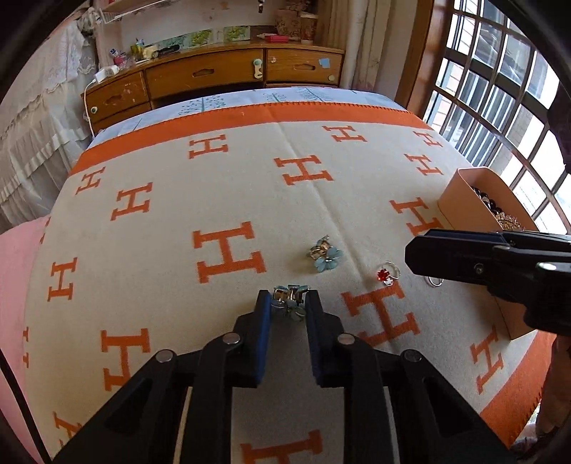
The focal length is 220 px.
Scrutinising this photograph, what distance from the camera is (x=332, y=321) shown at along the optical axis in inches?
3.63

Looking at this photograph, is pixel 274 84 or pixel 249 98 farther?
pixel 274 84

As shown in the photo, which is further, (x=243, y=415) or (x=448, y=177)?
(x=448, y=177)

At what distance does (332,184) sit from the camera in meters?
0.196

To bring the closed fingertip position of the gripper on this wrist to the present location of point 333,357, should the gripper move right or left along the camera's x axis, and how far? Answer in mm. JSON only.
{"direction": "right", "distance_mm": 19}

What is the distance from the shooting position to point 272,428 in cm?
8.9

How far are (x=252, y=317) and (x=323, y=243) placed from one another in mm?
71

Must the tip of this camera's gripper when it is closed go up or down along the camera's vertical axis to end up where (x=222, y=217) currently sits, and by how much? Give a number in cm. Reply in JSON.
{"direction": "up", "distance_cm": 5.5}

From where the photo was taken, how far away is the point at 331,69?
0.721m

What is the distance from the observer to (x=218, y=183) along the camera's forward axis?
0.624 feet

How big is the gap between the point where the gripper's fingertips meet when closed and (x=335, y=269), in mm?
42

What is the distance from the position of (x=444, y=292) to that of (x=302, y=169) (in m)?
0.171

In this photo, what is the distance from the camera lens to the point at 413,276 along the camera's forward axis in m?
0.145

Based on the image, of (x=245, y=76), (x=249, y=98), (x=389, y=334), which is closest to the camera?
(x=389, y=334)

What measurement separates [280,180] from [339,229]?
2.86 inches

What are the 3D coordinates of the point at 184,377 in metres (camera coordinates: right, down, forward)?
(-0.036, 0.049, 0.063)

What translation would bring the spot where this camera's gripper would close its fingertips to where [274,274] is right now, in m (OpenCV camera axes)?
(-0.006, -0.014, 0.013)

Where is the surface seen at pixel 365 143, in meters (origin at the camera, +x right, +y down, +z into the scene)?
(0.104, -0.126, 0.248)

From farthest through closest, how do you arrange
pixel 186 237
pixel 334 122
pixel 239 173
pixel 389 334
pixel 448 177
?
pixel 334 122 > pixel 448 177 > pixel 239 173 > pixel 186 237 > pixel 389 334

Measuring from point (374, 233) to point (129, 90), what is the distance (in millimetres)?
1039

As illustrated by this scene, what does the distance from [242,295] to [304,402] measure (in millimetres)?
76

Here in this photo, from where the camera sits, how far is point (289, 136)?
0.797 feet

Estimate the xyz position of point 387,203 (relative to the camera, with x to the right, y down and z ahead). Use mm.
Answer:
(96, -36, 187)

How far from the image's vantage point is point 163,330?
0.381 ft

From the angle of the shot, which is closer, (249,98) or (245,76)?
(249,98)

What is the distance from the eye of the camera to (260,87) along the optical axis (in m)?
0.764

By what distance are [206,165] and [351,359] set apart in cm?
21.2
